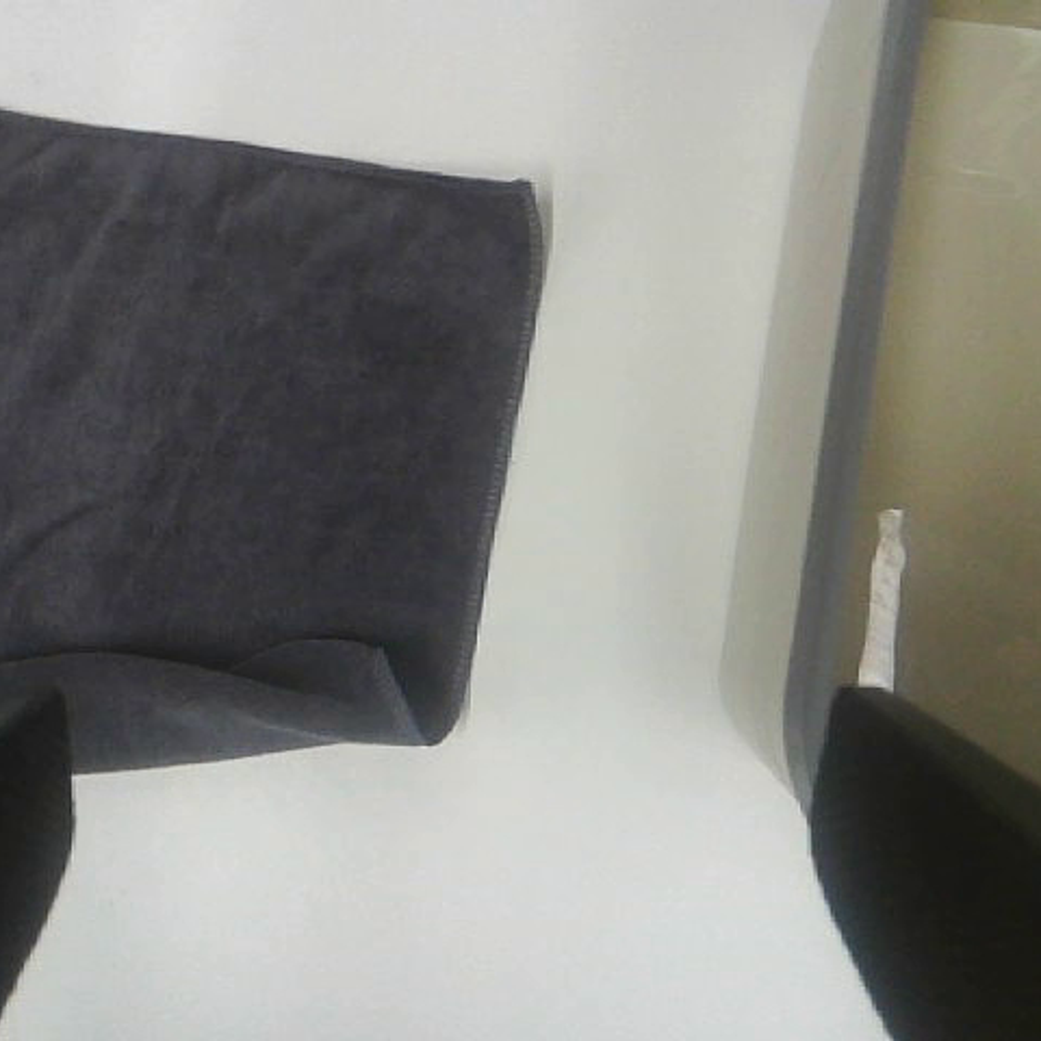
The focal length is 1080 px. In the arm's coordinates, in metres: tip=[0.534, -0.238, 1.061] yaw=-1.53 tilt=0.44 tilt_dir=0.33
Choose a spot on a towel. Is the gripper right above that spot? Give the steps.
Towel: pixel (161, 413)
Spot straight below the gripper: (528, 601)
Gap right in the picture: about -0.160 m
Gap up in the picture: about 0.082 m
Picture right, in the arm's axes = (cos(yaw), sin(yaw)) = (cos(-1.53), sin(-1.53)) = (0.041, -0.999)
Picture up, in the arm's axes = (-sin(yaw), cos(yaw)) = (0.999, 0.041)
Move = gap right * picture right + gap up * picture up = -0.160 * (0.041, -0.999) + 0.082 * (0.999, 0.041) = (0.075, 0.163) m
New position = tip + move = (0.534, -0.238) + (0.075, 0.163) = (0.609, -0.075) m
Length of the move = sqrt(0.075^2 + 0.163^2) = 0.179 m
Lined up (within 0.02 m)? 0.179 >= 0.02, so no
